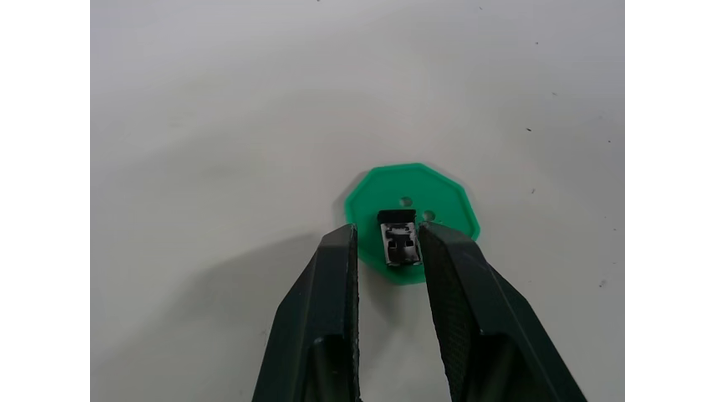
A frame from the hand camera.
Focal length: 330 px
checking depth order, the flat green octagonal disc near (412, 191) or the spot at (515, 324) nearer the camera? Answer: spot at (515, 324)
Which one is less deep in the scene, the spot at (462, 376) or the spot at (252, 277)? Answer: spot at (462, 376)
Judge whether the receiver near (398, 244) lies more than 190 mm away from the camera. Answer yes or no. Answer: No.
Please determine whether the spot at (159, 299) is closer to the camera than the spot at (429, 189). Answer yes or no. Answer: Yes.
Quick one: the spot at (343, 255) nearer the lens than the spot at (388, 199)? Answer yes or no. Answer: Yes.
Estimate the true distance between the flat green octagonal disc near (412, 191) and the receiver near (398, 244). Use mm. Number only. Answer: 26
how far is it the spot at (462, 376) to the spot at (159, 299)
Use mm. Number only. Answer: 94
